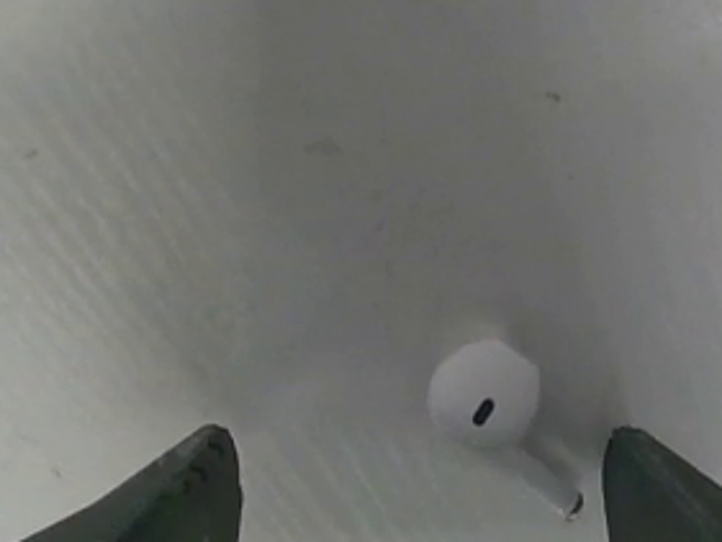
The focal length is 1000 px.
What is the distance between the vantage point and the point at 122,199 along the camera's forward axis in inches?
5.86

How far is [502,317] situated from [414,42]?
0.041m

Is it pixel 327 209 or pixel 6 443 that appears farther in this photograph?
pixel 6 443

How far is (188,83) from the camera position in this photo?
14.0 centimetres

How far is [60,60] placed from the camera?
0.142 m

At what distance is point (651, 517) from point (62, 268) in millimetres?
94

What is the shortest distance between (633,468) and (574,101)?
0.157 ft

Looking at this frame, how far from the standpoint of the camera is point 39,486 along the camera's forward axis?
174 mm

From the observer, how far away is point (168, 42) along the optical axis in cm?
13.8

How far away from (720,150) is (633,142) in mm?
11

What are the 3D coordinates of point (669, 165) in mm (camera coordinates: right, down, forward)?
(41, -14, 131)

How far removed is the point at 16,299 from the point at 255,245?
4.1cm

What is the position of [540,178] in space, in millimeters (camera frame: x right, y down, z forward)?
(24, -12, 135)

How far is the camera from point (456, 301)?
0.145 meters

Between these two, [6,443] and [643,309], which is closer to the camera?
[643,309]

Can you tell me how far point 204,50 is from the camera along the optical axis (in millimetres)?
138

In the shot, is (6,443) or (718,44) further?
(6,443)

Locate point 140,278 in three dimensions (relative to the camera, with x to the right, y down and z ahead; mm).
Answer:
(-33, 1, 154)

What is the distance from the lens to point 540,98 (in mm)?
131

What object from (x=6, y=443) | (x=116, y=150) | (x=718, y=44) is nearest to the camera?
(x=718, y=44)

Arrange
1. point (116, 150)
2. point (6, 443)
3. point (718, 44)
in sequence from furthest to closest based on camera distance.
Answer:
point (6, 443)
point (116, 150)
point (718, 44)

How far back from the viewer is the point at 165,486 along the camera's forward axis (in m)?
0.116
